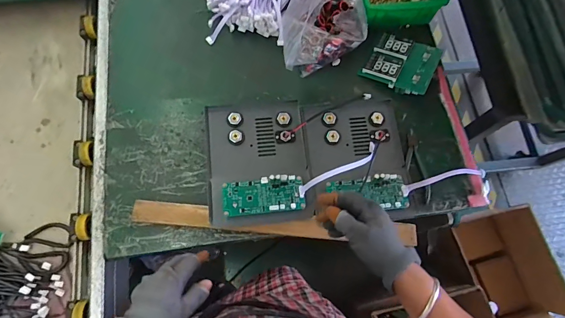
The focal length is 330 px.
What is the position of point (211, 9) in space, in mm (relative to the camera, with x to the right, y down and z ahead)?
(-151, -318, 702)

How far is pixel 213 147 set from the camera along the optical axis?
61.3 cm

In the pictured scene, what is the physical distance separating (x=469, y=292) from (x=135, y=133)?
0.939 metres

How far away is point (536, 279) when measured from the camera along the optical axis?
1.040 m

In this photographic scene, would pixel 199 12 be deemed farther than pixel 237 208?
Yes

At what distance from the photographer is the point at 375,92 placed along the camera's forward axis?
2.150ft

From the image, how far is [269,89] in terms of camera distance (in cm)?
68.2

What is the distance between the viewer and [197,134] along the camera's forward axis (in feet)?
2.071

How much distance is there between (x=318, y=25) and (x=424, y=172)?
0.351 meters

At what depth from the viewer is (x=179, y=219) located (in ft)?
1.868

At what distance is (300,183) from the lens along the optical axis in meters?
0.582

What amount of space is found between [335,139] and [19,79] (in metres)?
0.718

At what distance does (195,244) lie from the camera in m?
0.576

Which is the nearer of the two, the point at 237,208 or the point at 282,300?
the point at 282,300

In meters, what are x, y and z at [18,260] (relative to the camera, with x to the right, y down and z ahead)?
(-0.497, 0.192, 0.623)

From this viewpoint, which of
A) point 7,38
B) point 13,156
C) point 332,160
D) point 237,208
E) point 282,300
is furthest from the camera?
point 7,38

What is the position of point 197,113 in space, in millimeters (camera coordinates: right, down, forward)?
(-165, -88, 643)

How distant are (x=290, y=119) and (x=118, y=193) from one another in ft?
1.129

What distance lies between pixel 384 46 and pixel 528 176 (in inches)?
44.34

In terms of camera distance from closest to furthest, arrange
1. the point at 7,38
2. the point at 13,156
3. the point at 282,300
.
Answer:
1. the point at 282,300
2. the point at 13,156
3. the point at 7,38

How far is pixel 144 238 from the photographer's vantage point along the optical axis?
0.572m

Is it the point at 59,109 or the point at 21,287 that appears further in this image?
the point at 59,109

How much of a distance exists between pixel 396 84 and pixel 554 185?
1.190 m
